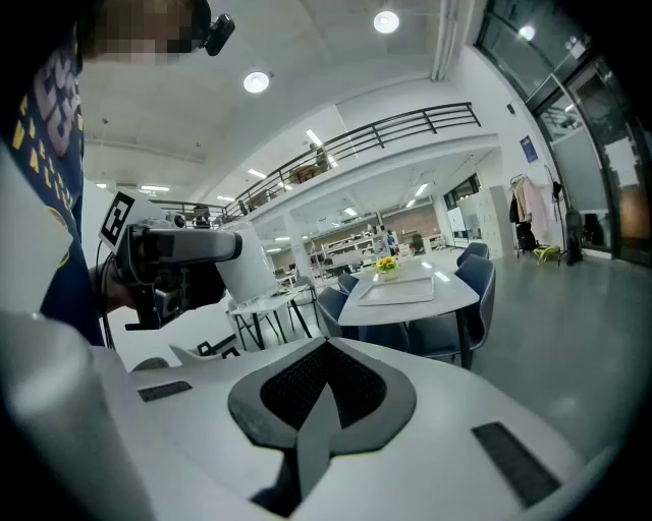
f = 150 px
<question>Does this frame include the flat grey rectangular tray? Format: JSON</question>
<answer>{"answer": true}</answer>
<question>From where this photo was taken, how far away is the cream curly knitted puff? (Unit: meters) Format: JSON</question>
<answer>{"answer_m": null}</answer>
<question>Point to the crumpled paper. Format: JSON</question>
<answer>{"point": null}</answer>
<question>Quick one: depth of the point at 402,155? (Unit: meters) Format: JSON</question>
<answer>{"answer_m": 2.62}</answer>
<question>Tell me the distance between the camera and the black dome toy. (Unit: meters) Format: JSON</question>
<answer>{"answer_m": null}</answer>
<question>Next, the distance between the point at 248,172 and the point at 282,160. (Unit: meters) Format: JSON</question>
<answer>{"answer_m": 1.65}</answer>
